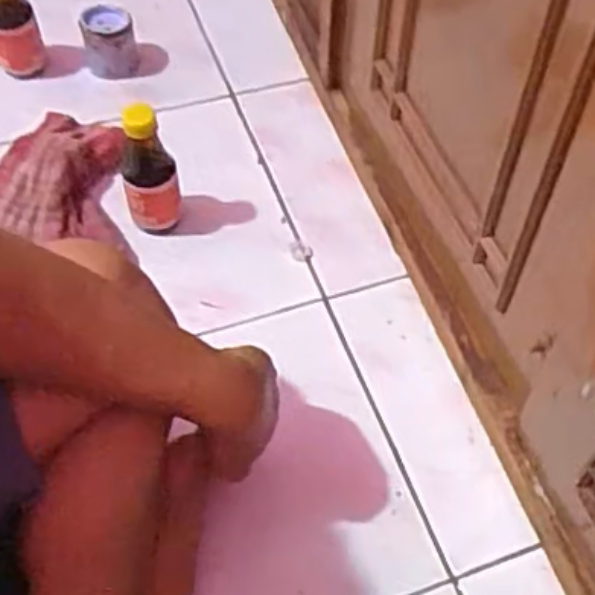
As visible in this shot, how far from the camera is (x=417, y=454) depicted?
0.799 metres

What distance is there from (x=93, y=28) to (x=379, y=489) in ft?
2.266

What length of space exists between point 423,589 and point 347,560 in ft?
0.224

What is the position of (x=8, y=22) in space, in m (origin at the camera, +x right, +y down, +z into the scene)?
(-0.350, -0.335, 1.106)

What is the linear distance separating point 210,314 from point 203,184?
0.183 m

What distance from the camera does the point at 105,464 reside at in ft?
1.978

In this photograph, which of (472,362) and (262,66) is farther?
(262,66)

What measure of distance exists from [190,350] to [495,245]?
0.291 metres

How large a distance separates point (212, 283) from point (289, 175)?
0.672 ft

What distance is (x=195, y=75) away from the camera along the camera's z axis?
3.723 feet

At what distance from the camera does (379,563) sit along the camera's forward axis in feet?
2.340

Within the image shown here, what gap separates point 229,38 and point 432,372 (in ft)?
2.397

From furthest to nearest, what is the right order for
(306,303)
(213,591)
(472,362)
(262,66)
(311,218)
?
(262,66)
(311,218)
(306,303)
(472,362)
(213,591)

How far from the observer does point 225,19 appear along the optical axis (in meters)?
1.351

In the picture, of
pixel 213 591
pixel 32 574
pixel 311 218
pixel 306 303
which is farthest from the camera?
pixel 311 218

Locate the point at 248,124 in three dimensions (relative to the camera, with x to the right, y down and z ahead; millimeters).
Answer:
(-58, -210, 1071)

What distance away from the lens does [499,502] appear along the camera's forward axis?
0.748 metres

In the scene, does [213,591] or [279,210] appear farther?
[279,210]

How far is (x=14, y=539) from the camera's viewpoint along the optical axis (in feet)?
1.898

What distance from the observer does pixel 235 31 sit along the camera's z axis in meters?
1.349

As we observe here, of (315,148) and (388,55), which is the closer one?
(388,55)

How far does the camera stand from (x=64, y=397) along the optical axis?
0.595 metres

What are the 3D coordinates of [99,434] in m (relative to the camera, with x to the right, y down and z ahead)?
(-0.136, 0.095, 0.604)
